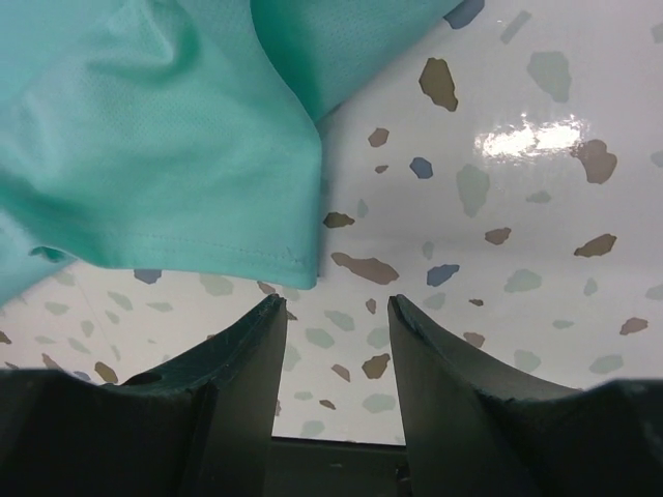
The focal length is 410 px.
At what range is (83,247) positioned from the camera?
18.0cm

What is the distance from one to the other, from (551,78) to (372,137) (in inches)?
2.53

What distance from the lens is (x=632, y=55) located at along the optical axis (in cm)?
12.9

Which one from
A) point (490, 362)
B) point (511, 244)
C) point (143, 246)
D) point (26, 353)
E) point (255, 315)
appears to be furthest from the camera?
point (26, 353)

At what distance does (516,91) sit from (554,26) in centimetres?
2.1

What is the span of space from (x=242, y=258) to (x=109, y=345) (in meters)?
0.12

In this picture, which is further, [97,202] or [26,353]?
[26,353]

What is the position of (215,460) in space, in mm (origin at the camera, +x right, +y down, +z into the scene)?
(-21, 35, 69)

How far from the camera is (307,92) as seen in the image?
0.462ft

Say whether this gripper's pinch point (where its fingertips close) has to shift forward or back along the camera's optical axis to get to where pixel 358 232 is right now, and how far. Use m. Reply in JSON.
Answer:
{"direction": "forward", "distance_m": 0.029}

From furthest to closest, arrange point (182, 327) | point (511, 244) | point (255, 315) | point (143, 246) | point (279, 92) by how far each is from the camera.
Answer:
1. point (182, 327)
2. point (143, 246)
3. point (511, 244)
4. point (279, 92)
5. point (255, 315)

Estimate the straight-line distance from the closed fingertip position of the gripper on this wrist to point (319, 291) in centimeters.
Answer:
4.9

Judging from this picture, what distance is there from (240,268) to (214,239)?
0.02 m

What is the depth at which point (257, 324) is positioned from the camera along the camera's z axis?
0.11 metres

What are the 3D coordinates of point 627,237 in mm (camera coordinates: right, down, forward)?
(112, -7, 157)

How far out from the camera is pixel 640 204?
0.494 feet

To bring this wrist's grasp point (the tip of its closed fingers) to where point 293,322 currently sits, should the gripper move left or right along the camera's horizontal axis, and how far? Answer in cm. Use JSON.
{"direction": "left", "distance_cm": 2.2}

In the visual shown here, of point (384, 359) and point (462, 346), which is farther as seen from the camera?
point (384, 359)

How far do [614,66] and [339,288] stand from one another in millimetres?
135

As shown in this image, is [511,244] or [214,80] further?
[511,244]

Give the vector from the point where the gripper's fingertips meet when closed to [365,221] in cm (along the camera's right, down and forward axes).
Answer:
(1.2, -3.2, 2.6)

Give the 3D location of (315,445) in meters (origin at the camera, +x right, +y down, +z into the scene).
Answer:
(-0.015, 0.119, 0.253)

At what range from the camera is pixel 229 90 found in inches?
5.81

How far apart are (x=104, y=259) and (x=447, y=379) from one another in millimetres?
172

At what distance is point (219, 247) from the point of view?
0.19 metres

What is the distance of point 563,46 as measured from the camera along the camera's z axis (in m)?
0.13

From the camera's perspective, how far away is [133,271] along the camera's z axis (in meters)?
0.21
